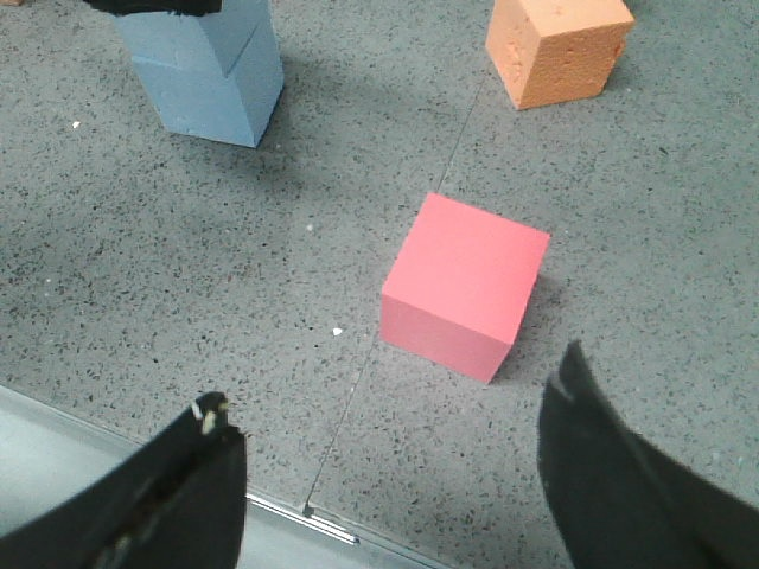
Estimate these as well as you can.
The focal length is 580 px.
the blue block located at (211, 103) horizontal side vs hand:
Left.
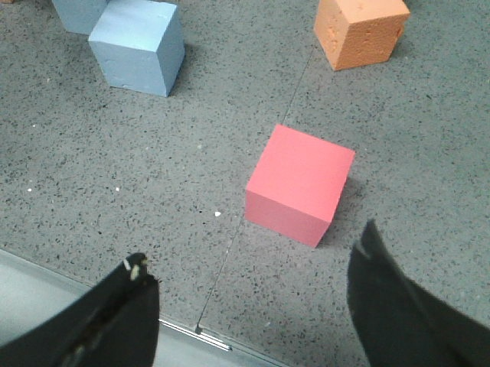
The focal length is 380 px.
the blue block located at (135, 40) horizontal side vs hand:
Left.
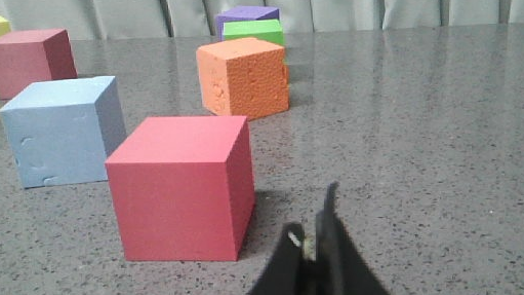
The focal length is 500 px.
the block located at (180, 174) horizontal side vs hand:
Left.
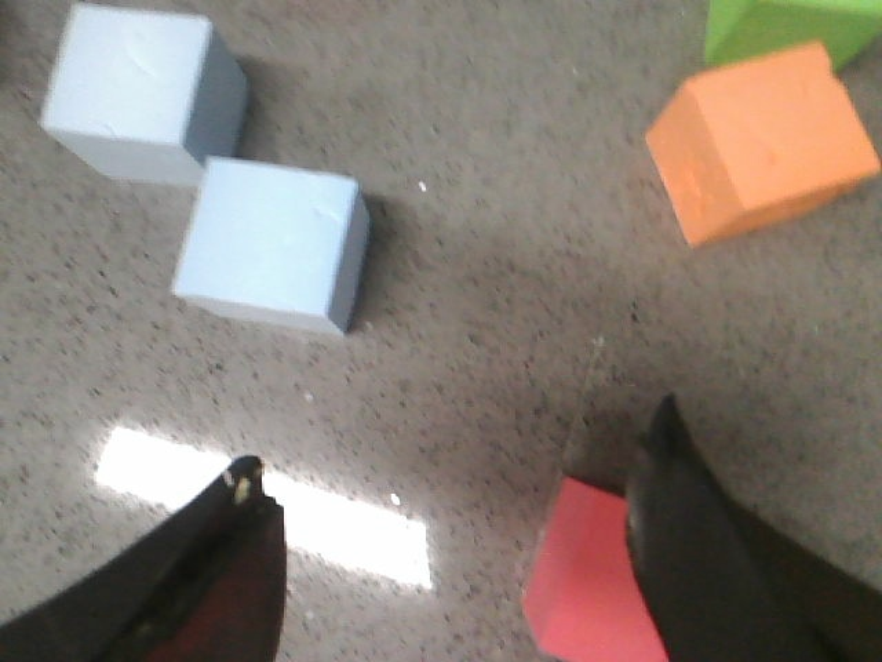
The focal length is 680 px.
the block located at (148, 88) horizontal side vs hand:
Left.
